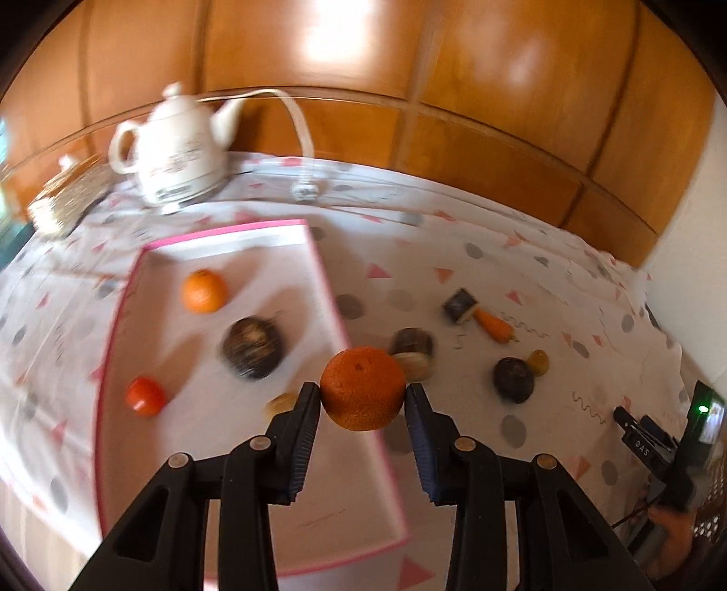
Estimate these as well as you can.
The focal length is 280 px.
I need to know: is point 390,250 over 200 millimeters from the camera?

yep

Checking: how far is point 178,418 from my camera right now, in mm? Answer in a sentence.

It's roughly 155 millimeters from the lens.

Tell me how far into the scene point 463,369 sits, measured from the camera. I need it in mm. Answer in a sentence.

I'd say 229 millimeters.

